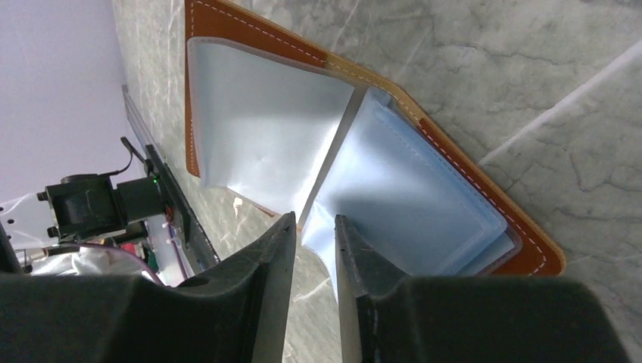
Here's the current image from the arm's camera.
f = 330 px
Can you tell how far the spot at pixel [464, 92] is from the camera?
9.8 cm.
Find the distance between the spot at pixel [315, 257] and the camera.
19.5 cm.
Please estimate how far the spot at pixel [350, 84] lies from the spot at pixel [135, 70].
54.5 cm.
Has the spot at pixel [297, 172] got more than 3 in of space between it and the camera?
Yes.
